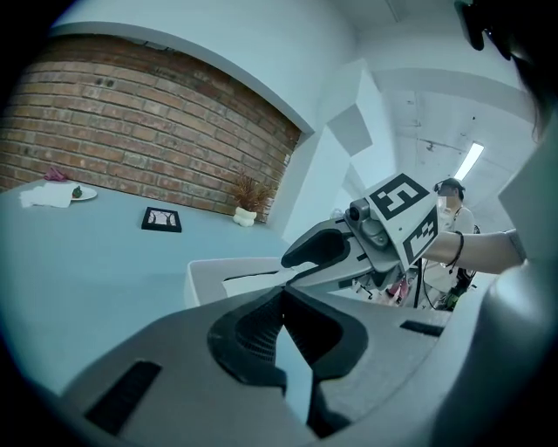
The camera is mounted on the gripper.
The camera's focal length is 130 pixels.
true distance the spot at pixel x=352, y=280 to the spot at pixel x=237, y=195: 581 millimeters
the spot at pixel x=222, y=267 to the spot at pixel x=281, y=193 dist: 704 millimeters
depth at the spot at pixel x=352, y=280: 133 millimeters
